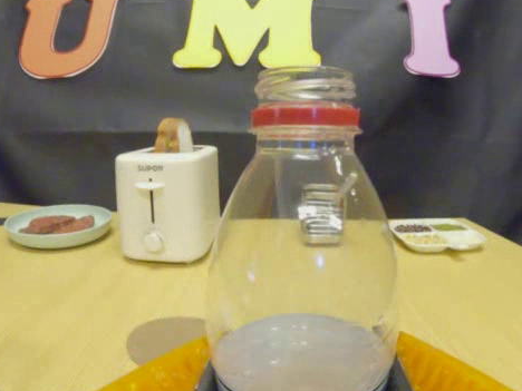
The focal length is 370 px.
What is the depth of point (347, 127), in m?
0.100
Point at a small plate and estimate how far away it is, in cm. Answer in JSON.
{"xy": [39, 242], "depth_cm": 43.2}
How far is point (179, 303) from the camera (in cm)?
35.4
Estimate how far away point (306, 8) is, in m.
0.770
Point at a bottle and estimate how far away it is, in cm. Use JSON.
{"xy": [302, 322], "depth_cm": 9.3}
